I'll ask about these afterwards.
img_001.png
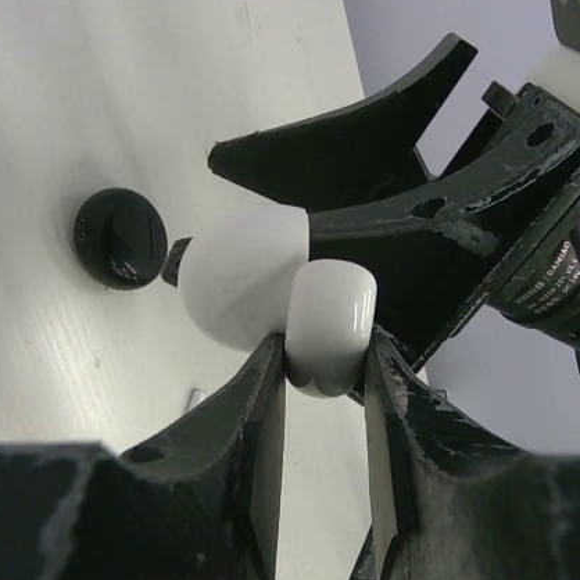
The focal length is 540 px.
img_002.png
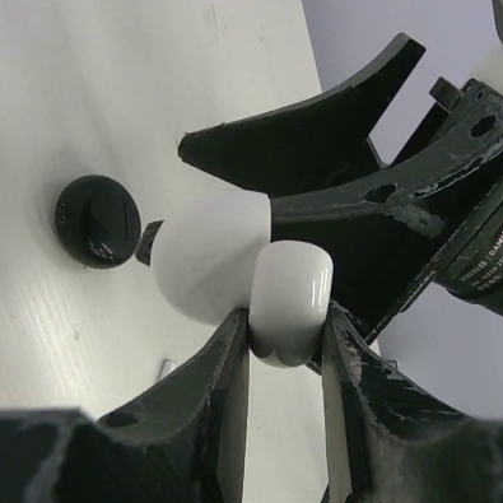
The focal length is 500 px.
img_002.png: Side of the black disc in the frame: left.
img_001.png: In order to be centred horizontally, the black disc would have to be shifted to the right.
